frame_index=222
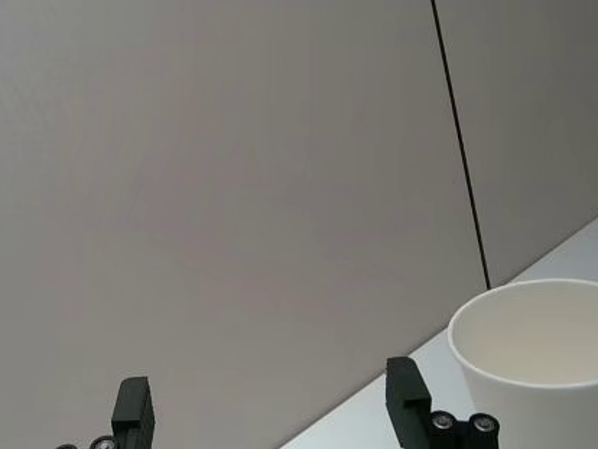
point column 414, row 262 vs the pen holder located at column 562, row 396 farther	Point column 414, row 262
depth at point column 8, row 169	10.7 inches
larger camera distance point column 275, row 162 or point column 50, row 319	Point column 275, row 162
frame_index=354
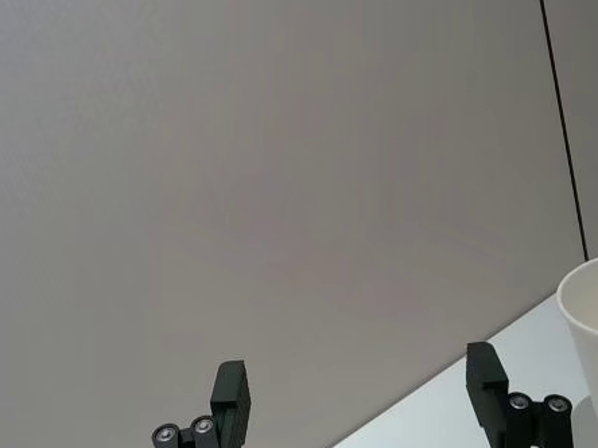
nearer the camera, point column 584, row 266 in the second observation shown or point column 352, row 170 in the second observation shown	Point column 584, row 266 in the second observation shown
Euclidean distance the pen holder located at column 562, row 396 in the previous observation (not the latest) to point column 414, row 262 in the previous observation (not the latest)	8.2 inches
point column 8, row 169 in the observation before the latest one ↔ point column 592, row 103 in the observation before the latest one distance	19.9 inches
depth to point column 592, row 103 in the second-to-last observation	21.5 inches
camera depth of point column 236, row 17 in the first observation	13.0 inches
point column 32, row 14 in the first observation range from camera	10.5 inches
